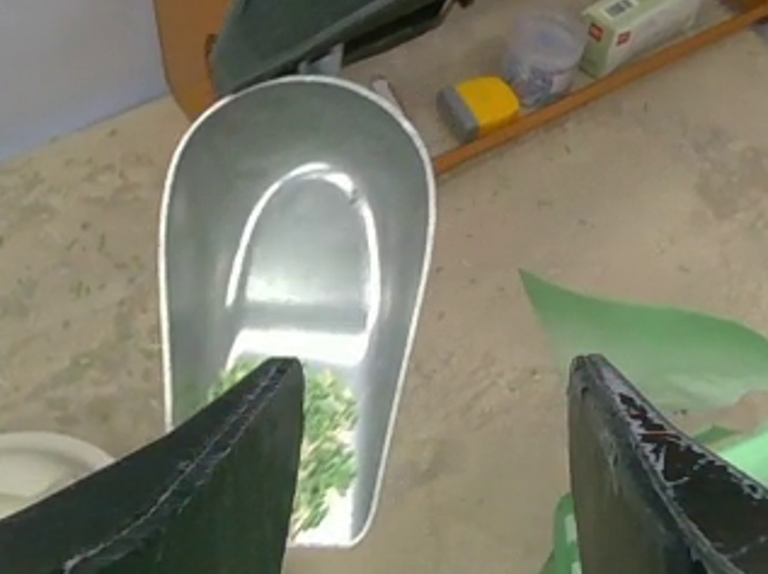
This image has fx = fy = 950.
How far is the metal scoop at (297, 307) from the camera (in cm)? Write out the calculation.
True size ≈ 7.6 cm
Edges: (158, 279), (414, 331)
Size in the image = √((414 − 158)² + (331 − 279)²) = 261 px
Distance = focal length × true size / size in the image = 950 × 7.6 / 261 = 27.7 cm
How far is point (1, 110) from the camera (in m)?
0.633
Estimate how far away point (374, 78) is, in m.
0.732
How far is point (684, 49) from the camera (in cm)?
78.2
